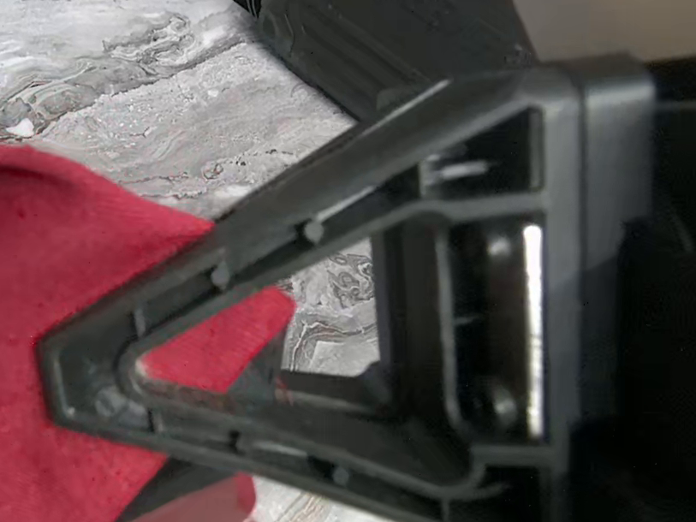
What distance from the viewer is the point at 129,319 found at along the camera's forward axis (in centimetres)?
8.6

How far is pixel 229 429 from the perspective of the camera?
0.09 metres

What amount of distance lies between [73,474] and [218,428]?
0.03m

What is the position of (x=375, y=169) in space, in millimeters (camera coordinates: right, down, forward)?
(3, -12, 83)

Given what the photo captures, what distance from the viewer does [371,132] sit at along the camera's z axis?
0.09 meters

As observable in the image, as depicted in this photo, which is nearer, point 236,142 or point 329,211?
point 329,211

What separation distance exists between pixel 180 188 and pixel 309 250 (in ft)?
1.28

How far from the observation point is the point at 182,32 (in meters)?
0.56

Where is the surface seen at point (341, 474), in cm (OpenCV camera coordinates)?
(-0.2, 3.2, 9.3)

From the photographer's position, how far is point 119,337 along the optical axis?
8.6 cm

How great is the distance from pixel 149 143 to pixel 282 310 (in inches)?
16.13

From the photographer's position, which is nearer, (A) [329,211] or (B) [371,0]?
(A) [329,211]

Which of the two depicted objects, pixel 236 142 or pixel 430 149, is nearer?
pixel 430 149

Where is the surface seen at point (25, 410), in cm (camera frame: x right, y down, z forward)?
(-5.4, 2.3, 8.7)

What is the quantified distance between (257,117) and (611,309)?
0.48 m

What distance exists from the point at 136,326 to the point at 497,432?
0.06 m

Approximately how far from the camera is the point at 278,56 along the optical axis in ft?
1.95

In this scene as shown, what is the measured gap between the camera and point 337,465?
0.09m

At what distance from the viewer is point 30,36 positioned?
0.48 metres

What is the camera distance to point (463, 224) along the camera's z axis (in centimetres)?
8.9

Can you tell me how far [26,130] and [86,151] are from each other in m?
0.05
